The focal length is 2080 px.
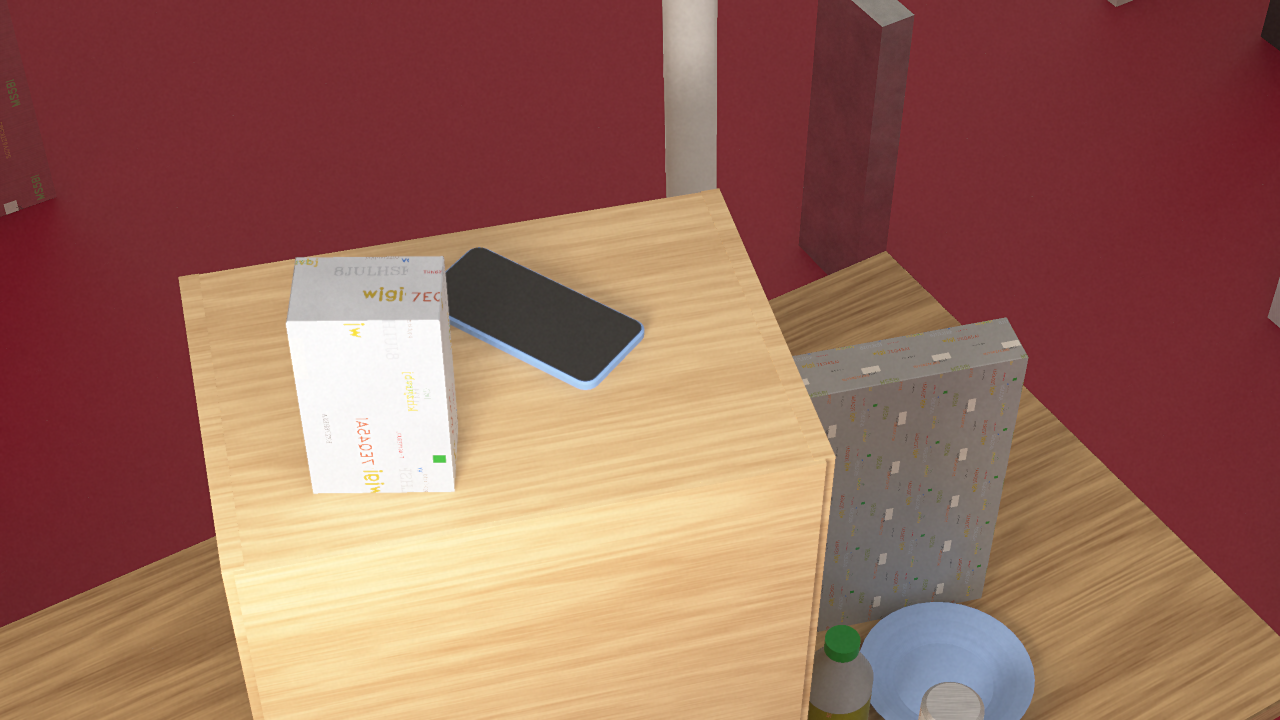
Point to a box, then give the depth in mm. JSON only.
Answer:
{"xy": [914, 464], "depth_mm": 1813}

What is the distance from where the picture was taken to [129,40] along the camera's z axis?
406.1 cm

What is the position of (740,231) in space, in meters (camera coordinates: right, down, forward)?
(0.178, -0.228, 3.675)

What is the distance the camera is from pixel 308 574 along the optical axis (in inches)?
53.69

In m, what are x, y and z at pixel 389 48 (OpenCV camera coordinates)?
(-0.488, -0.607, 4.047)

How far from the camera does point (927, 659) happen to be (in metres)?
1.927

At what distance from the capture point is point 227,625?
1.955 metres

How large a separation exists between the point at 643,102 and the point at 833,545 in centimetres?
217.5

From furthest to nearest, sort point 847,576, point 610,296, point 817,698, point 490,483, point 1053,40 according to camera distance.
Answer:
1. point 1053,40
2. point 847,576
3. point 817,698
4. point 610,296
5. point 490,483

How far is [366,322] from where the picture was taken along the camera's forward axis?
1.283 m

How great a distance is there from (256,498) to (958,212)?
249.0 centimetres

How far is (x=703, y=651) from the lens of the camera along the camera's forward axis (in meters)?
1.535

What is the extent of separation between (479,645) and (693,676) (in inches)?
7.17

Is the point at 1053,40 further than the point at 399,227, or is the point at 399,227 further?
the point at 1053,40

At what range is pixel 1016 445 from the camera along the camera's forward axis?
212.3cm

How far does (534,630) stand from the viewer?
1.466 m

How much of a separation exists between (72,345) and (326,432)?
2.240 m

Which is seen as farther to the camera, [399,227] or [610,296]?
[399,227]

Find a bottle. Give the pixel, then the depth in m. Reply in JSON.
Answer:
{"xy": [840, 678], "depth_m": 1.754}
